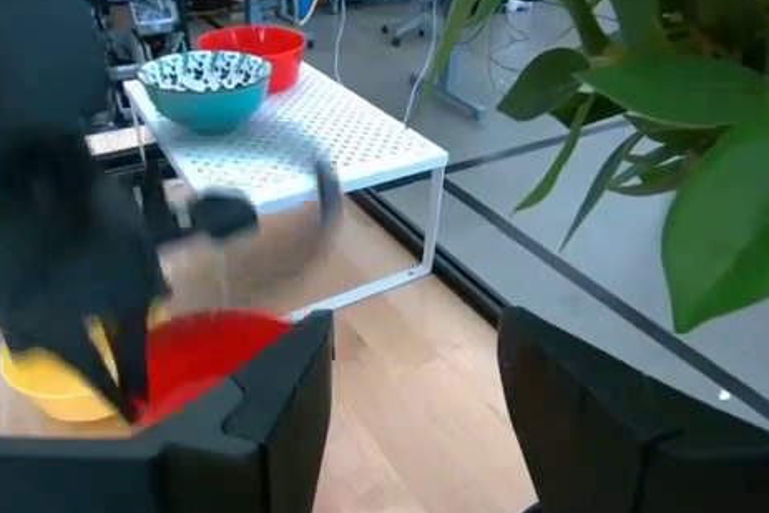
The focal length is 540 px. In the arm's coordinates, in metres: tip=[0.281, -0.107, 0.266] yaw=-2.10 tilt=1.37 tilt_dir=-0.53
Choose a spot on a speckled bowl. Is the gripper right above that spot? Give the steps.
Speckled bowl: pixel (211, 95)
Where the gripper would land: below the image
Error right in the image ≈ -0.135 m
Error up in the image ≈ 0.364 m
Image right, in the arm's axes = (cos(yaw), sin(yaw)) = (cos(-2.10), sin(-2.10)) = (-0.505, -0.863)
Image up, in the arm's axes = (-sin(yaw), cos(yaw)) = (0.863, -0.505)
Move = error right × image right + error up × image up = -0.135 × (-0.505, -0.863) + 0.364 × (0.863, -0.505) = (0.382, -0.067) m
Target = tip + move = (0.281, -0.107) + (0.382, -0.067) = (0.663, -0.174) m
Length of the move = √(0.382² + (-0.067)²) = 0.388 m
Lined up (within 0.02 m)? 0.388 ≥ 0.02, so no
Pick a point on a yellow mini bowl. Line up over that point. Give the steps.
Yellow mini bowl: pixel (37, 374)
Where the gripper would land: below the image
Error right in the image ≈ -0.257 m
Error up in the image ≈ 0.205 m
Image right, in the arm's axes = (cos(yaw), sin(yaw)) = (cos(-2.10), sin(-2.10)) = (-0.505, -0.863)
Image up, in the arm's axes = (-sin(yaw), cos(yaw)) = (0.863, -0.505)
Move = error right × image right + error up × image up = -0.257 × (-0.505, -0.863) + 0.205 × (0.863, -0.505) = (0.307, 0.118) m
Target = tip + move = (0.281, -0.107) + (0.307, 0.118) = (0.588, 0.011) m
Length of the move = √(0.307² + 0.118²) = 0.329 m
Already lined up (within 0.02 m)? 0.329 ≥ 0.02, so no
